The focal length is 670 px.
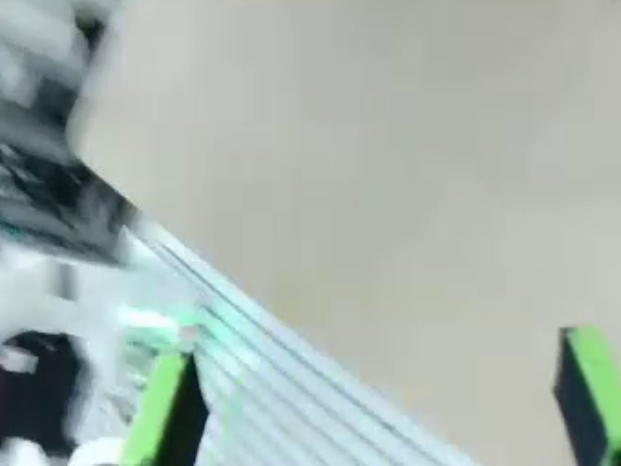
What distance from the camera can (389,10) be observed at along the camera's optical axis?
0.609 metres

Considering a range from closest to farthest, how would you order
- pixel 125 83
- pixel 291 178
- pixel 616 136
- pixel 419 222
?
pixel 616 136, pixel 419 222, pixel 291 178, pixel 125 83

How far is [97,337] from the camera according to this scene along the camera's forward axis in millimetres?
906

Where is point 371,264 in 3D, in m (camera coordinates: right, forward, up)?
(0.053, 0.580, -0.028)

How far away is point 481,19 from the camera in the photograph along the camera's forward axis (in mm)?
533

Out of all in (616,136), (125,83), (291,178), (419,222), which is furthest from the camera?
(125,83)

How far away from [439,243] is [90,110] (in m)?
0.726

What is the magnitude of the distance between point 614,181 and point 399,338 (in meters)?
0.217

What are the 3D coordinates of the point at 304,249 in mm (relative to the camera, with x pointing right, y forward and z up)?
(-6, 642, -16)

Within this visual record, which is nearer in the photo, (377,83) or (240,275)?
(377,83)

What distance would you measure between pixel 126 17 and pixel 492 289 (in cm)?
79.1

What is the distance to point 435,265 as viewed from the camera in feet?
1.749

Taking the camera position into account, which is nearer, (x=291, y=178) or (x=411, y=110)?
(x=411, y=110)

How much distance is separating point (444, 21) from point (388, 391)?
12.77 inches

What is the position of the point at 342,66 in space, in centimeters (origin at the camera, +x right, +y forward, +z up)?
(3.2, 64.5, 16.4)

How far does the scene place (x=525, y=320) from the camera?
0.468 meters

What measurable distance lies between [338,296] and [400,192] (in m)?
0.111

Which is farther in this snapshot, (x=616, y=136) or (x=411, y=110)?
(x=411, y=110)

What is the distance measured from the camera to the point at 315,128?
66.0cm

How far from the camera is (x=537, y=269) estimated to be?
467mm

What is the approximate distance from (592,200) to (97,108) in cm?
81.6

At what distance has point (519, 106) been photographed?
0.497 meters

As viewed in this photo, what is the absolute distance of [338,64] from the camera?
0.649 metres
